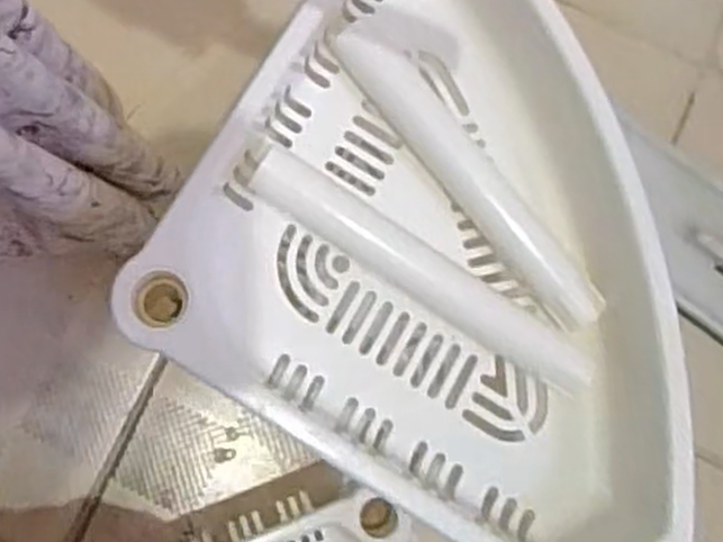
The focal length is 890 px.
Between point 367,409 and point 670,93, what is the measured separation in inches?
19.07

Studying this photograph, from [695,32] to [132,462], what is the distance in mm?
603

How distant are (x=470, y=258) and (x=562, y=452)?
103 mm

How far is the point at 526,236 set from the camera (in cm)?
46.8

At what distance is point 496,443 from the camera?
47.0 cm

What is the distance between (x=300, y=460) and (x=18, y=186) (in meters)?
0.414

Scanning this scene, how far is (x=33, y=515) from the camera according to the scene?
69.4cm

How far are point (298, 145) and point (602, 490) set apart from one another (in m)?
0.223

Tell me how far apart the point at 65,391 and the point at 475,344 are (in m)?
0.377

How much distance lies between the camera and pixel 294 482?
72.0 centimetres

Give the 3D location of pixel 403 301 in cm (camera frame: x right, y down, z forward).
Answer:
(1.9, 1.4, 46.8)

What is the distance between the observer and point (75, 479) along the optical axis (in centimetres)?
70.0

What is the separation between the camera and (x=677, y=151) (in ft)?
2.598

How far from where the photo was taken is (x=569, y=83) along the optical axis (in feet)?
1.523

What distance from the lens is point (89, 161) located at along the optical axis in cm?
44.6

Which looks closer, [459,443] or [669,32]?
[459,443]

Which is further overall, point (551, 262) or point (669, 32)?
point (669, 32)

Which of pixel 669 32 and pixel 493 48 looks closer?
pixel 493 48

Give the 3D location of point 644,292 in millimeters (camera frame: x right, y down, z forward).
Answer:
(134, 7, 459)

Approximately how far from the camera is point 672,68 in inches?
31.60

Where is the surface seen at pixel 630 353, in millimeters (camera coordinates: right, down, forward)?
(127, 37, 467)
